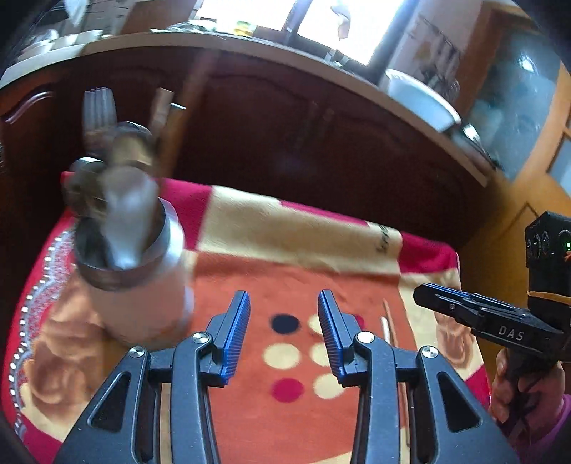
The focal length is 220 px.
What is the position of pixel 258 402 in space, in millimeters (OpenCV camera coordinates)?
(-27, 161, 174)

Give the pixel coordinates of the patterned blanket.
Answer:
(303, 250)

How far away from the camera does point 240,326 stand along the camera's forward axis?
97 millimetres

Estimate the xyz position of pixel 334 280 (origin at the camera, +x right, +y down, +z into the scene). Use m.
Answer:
(0.074, 0.061, 0.323)

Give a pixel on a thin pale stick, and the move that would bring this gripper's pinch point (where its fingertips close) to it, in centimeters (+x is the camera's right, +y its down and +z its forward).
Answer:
[389, 332], offset (15.8, 10.6, 15.5)

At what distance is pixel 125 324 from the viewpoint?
0.126 metres

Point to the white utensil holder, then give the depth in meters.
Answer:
(143, 286), 0.114 meters

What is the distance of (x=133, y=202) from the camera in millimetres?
128

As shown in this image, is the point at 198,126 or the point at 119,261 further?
the point at 198,126

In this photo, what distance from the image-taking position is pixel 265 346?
22.1 centimetres

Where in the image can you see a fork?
[98, 114]

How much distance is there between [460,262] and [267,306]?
3.649ft

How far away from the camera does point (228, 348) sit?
7.6cm

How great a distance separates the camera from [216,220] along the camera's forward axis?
0.911ft

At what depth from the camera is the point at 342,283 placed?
12.78 inches

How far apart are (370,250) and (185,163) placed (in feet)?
1.948

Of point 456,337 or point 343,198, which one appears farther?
point 343,198

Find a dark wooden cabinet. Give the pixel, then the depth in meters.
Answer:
(303, 125), 0.578 meters

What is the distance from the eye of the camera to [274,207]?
12.19 inches

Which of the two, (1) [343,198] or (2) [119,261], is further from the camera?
(1) [343,198]

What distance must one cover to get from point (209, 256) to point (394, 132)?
672mm

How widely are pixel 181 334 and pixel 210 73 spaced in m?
0.601
